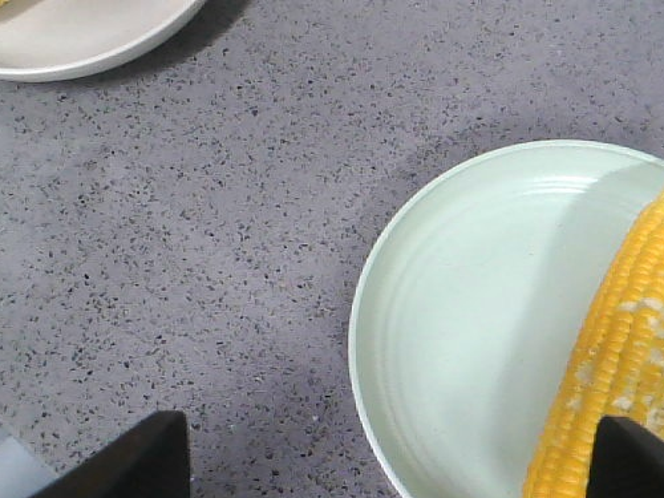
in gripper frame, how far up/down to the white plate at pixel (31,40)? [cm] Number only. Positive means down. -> -7.2
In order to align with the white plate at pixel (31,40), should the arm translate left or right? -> left
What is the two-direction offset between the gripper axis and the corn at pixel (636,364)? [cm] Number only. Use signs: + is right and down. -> (8.5, 3.3)
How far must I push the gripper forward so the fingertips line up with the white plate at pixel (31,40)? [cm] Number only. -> 27.4
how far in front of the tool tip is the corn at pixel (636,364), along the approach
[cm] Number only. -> 10.2
